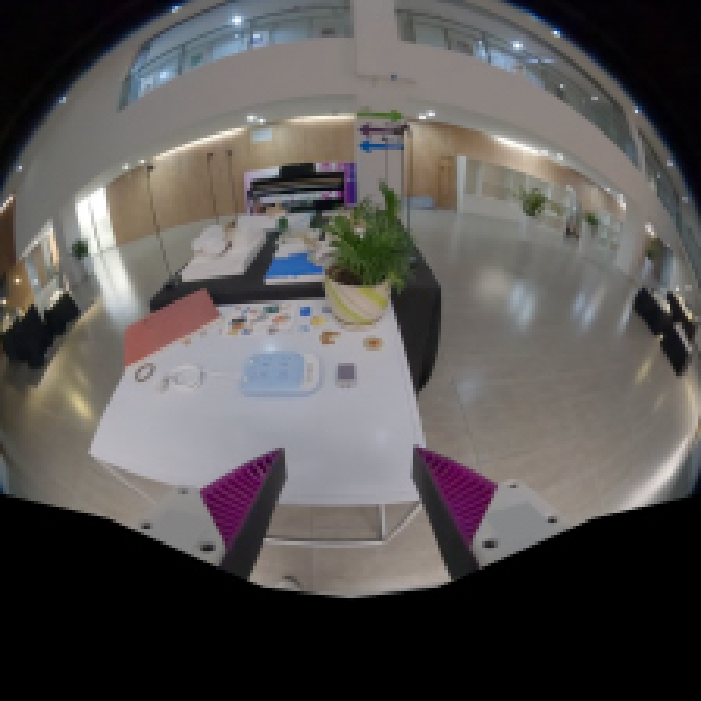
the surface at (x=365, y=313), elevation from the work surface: 3.0 in.
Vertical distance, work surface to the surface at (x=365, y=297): 5.1 in.
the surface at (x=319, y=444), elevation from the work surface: 0.0 in.
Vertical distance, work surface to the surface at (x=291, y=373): 1.2 in.
